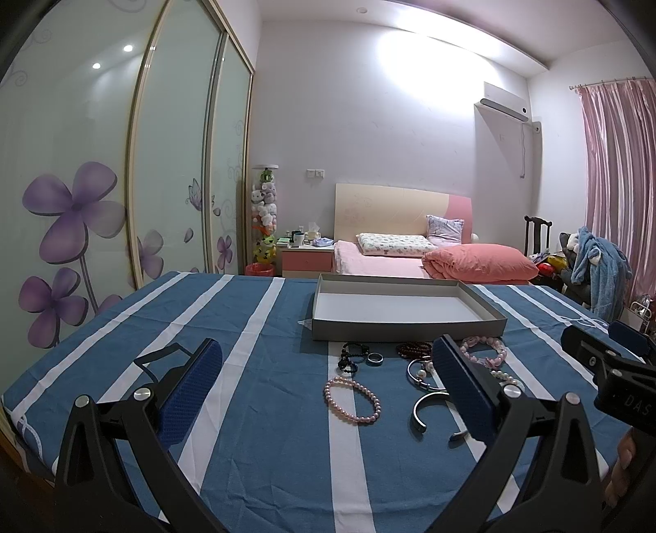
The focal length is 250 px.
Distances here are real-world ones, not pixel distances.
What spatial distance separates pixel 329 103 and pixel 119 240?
2.209m

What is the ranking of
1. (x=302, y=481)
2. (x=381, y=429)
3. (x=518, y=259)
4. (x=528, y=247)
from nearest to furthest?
(x=302, y=481), (x=381, y=429), (x=518, y=259), (x=528, y=247)

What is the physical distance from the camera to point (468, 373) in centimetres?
7.3

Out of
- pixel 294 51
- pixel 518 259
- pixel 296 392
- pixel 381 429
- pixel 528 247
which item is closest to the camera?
pixel 381 429

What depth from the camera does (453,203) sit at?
233.5 centimetres

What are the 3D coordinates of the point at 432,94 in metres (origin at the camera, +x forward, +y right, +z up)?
(2.079, 1.127, 1.846)

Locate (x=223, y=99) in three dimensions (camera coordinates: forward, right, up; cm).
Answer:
(147.3, -77.4, 125.0)

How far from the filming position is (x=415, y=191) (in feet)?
7.580

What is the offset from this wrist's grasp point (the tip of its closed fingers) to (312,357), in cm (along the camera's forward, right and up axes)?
(18.1, -1.9, -8.3)

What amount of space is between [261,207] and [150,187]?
1295 millimetres

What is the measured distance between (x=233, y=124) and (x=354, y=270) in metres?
1.555

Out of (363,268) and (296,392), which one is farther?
(363,268)

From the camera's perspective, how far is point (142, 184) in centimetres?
83.6

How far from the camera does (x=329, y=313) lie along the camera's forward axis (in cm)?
43.7

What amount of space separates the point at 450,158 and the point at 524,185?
1.188 metres

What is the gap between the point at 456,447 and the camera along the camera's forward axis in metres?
0.166

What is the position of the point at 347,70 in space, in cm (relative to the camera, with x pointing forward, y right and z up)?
(200.9, 20.6, 199.9)

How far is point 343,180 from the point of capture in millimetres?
2327

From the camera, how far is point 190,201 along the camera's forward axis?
1326 millimetres

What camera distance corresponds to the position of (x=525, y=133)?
2.168m

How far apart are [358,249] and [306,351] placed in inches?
74.33

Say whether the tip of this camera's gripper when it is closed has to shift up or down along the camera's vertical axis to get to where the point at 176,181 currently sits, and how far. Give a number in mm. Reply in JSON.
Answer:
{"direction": "up", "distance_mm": 486}

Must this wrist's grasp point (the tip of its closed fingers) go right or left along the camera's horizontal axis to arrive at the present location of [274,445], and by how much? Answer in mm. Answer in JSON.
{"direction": "left", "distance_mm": 46}

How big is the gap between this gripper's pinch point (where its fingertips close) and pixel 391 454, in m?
0.146

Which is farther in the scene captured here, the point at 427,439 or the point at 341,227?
the point at 341,227

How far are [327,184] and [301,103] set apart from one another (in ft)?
2.900
